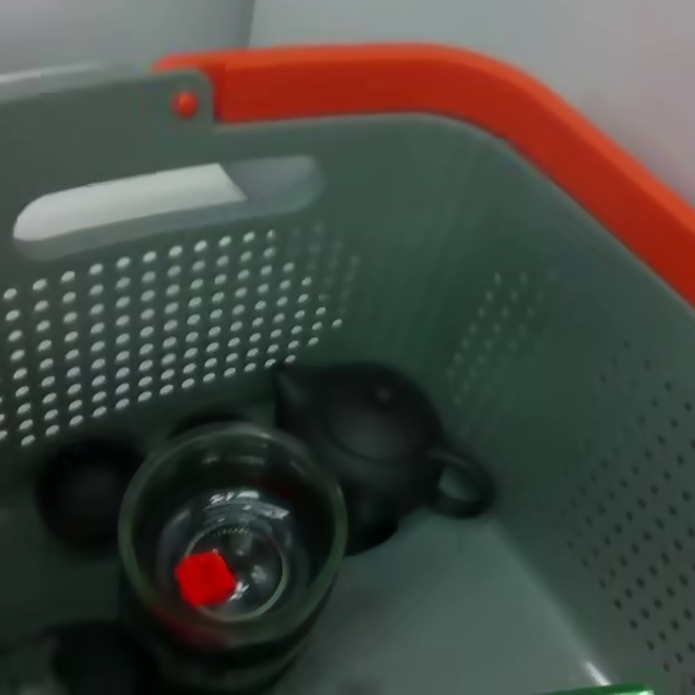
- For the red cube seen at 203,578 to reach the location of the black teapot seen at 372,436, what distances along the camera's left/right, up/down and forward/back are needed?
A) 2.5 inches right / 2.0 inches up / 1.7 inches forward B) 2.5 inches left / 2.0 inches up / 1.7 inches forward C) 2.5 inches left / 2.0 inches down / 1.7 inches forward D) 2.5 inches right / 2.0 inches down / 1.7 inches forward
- A) 2.5 inches right / 2.0 inches up / 1.7 inches forward
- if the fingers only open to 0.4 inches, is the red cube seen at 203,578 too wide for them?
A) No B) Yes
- B) Yes
